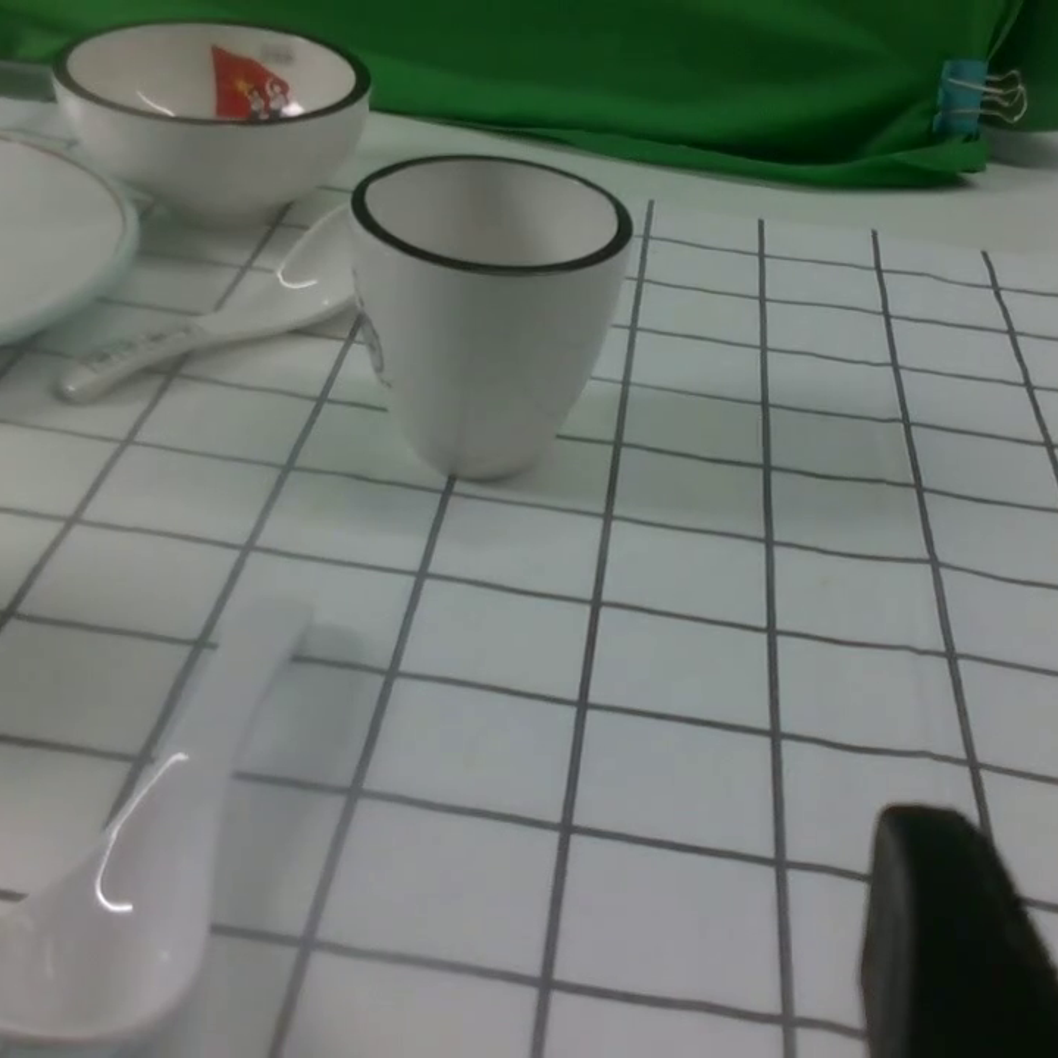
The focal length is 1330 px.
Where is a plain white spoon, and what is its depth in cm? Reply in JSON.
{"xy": [77, 972], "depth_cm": 24.8}
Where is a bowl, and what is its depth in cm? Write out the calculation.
Location: (168, 127)
Opposite edges: (69, 124), (363, 124)
Apparent size = 363 - 69 = 294 px
Physical size: about 10.5 cm
Depth = focal length * physical size / apparent size = 1330 * 10.5 / 294 = 47.5 cm
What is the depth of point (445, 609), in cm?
35.5
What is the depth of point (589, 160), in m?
0.622
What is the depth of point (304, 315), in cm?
46.0
